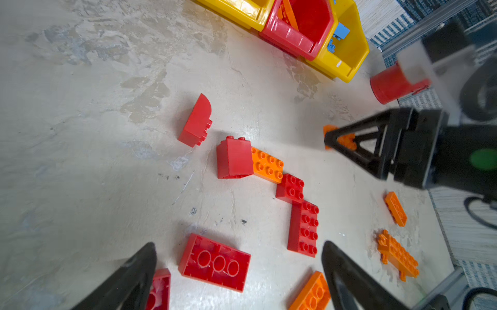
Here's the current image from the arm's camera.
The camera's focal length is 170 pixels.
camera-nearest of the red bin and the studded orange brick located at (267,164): The studded orange brick
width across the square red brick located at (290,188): 1.4 inches
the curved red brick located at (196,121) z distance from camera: 7.2 inches
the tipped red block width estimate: 1.6 inches
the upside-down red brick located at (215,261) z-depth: 6.6 inches
